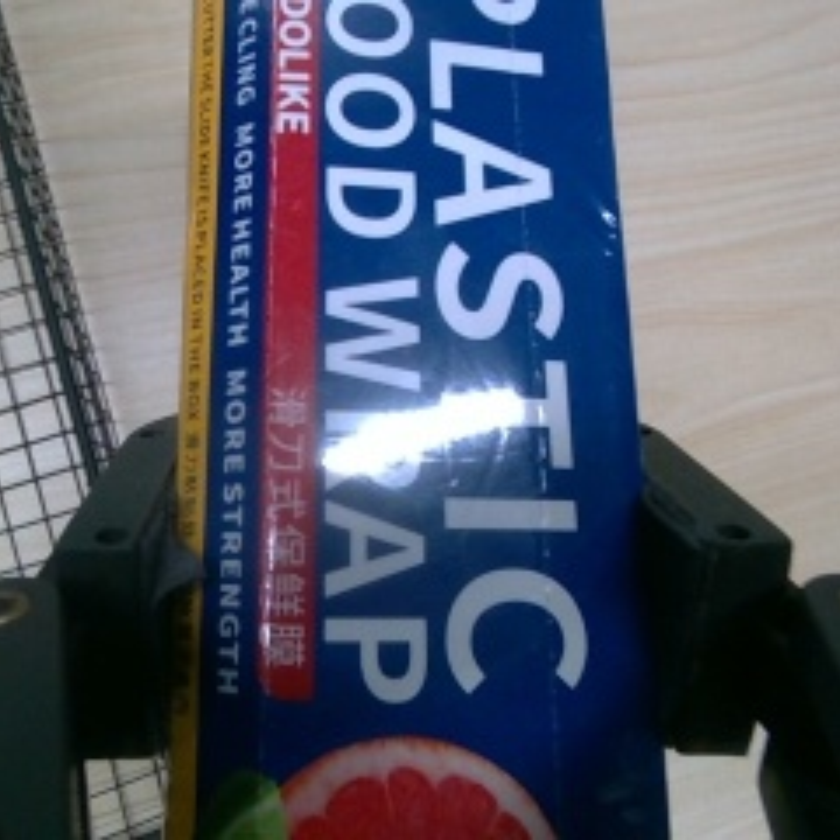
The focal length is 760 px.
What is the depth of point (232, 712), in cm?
7.3
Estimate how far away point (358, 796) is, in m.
0.072
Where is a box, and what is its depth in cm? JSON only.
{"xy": [414, 694], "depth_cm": 7.5}
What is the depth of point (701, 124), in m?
0.295
